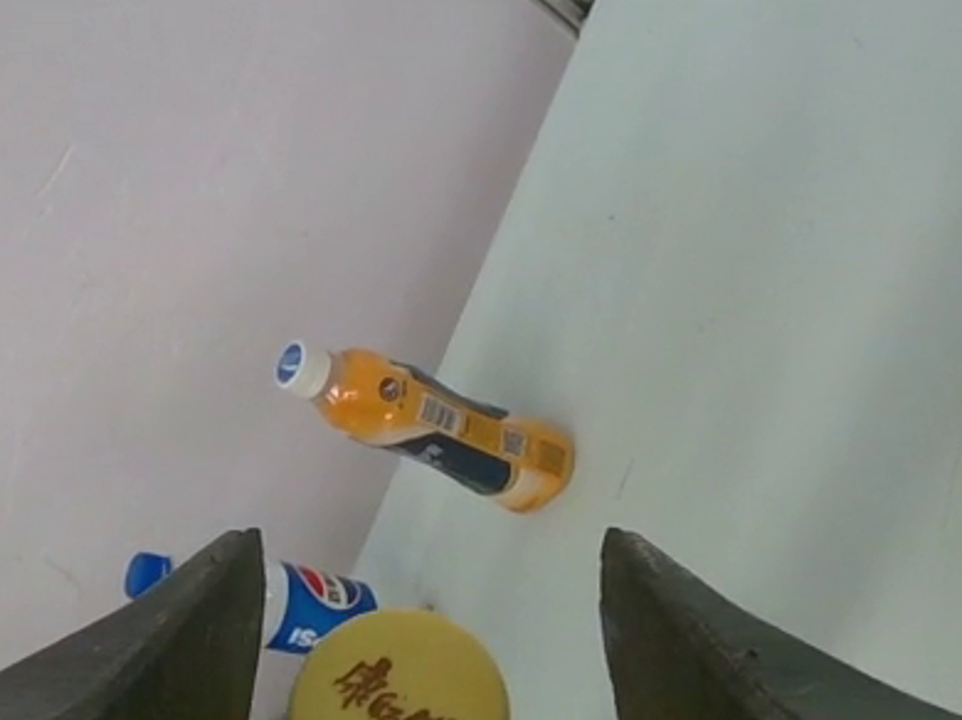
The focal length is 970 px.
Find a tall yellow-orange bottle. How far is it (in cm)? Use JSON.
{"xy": [381, 400], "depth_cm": 56.9}
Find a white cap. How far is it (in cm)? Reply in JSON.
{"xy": [304, 373], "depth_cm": 55.4}
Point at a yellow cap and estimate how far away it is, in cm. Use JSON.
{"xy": [403, 701], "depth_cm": 13.0}
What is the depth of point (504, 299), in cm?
79.3
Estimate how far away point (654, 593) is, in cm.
11.5
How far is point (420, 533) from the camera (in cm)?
77.6
